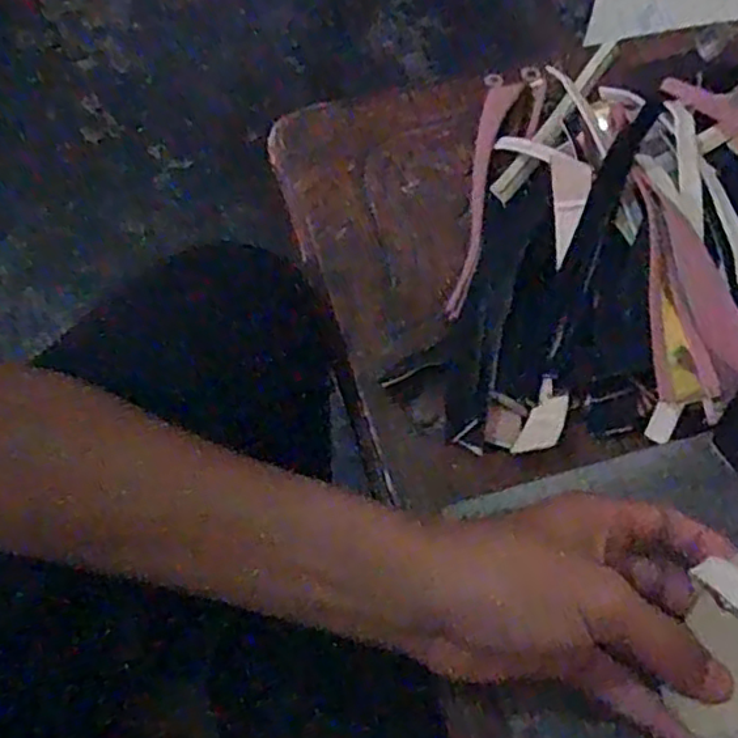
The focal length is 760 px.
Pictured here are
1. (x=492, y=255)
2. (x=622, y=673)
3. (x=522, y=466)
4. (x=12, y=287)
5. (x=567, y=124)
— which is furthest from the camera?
(x=567, y=124)

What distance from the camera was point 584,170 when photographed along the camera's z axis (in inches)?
17.01

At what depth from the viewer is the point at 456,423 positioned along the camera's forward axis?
418 millimetres

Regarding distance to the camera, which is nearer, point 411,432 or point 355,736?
point 355,736

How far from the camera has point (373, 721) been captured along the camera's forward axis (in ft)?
1.20

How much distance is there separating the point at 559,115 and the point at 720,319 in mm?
191

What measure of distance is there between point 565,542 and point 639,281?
0.608 ft

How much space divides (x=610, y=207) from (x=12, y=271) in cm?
31.6

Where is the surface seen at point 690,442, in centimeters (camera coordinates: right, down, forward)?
(16.7, 3.8, 39.5)

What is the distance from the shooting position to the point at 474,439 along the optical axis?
1.348 ft

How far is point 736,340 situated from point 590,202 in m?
0.11

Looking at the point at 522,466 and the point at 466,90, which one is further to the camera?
the point at 466,90

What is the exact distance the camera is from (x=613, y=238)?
1.405 ft

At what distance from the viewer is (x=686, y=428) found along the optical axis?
400 millimetres

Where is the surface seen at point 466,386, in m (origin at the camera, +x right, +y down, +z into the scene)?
(0.054, 0.010, 0.423)

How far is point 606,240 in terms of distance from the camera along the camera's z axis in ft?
1.41

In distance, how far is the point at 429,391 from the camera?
427 millimetres

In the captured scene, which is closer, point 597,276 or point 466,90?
point 597,276

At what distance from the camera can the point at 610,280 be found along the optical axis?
42.4cm

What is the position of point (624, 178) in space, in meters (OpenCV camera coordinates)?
(0.144, -0.107, 0.429)

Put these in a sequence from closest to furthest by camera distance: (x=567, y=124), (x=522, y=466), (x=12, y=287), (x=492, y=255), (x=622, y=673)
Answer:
(x=622, y=673), (x=12, y=287), (x=522, y=466), (x=492, y=255), (x=567, y=124)

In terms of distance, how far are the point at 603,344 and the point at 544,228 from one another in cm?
8.1

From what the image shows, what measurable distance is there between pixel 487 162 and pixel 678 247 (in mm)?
140
